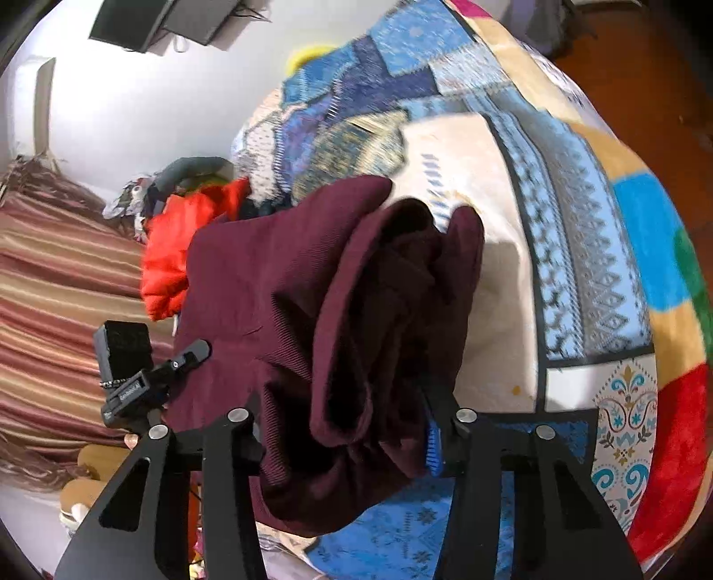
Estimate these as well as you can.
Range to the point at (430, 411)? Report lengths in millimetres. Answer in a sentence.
The point at (430, 411) appears at a camera distance of 82 mm.
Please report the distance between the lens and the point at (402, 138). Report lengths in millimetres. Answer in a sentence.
Judging by eye, the point at (402, 138) is 249 mm from the camera.
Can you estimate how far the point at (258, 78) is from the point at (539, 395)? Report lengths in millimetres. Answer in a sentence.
The estimated distance from the point at (258, 78) to the point at (539, 395) is 1600 mm.
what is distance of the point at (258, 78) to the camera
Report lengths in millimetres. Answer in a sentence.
The distance from the camera to the point at (258, 78) is 1036 mm.
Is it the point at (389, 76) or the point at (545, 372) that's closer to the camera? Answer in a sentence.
Checking the point at (389, 76) against the point at (545, 372), the one with less depth is the point at (545, 372).
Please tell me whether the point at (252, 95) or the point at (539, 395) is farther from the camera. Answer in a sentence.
Of the point at (252, 95) and the point at (539, 395), the more distant from the viewpoint is the point at (252, 95).
